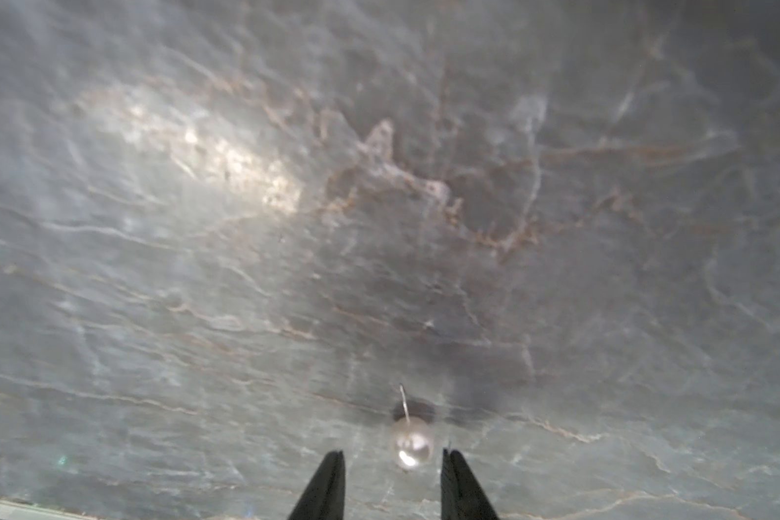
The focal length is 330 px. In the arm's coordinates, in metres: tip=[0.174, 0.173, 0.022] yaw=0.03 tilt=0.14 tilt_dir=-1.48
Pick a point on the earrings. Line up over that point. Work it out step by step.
Earrings: at (411, 441)
Going straight down, the gripper lands at: (391, 431)
Offset right in the image: about 0.006 m
Offset up in the image: about -0.001 m
Image right, in the arm's axes = (cos(yaw), sin(yaw)) = (cos(0.03), sin(0.03)) = (1.000, 0.030)
Image up, in the arm's axes = (-sin(yaw), cos(yaw)) = (-0.030, 1.000)
Move = offset right * image right + offset up * image up = 0.006 * (1.000, 0.030) + (-0.001) * (-0.030, 1.000) = (0.006, -0.001) m
Target = tip + move = (0.174, 0.173) + (0.006, -0.001) = (0.180, 0.172) m
Length of the move = sqrt(0.006^2 + (-0.001)^2) = 0.006 m
Lined up already (within 0.02 m)? 0.006 < 0.02, so yes
